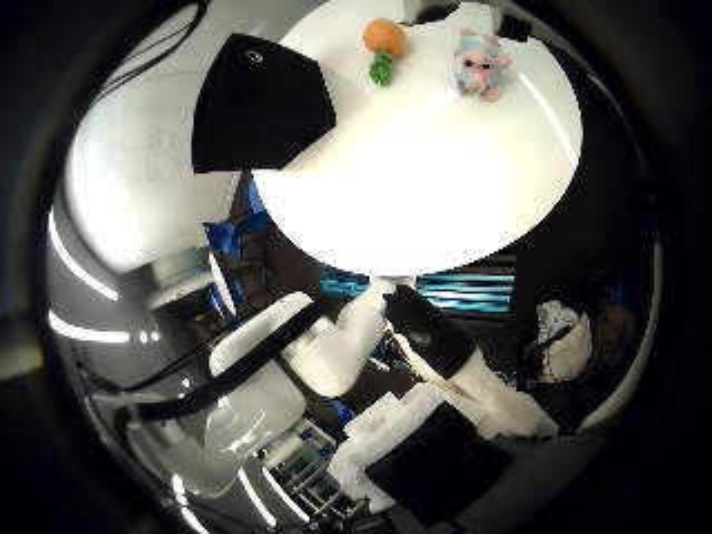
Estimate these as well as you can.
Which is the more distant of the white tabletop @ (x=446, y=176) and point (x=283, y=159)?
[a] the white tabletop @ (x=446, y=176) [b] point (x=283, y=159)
b
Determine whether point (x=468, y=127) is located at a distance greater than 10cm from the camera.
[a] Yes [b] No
a
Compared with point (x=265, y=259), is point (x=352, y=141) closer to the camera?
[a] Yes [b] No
a
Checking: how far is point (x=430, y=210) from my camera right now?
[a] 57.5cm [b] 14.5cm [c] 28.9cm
c
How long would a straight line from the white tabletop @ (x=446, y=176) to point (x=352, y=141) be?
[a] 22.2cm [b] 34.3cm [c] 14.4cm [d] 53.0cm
a
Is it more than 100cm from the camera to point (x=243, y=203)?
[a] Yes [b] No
a
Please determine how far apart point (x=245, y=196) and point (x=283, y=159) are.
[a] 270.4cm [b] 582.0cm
a
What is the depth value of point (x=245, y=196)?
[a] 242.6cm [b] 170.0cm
a
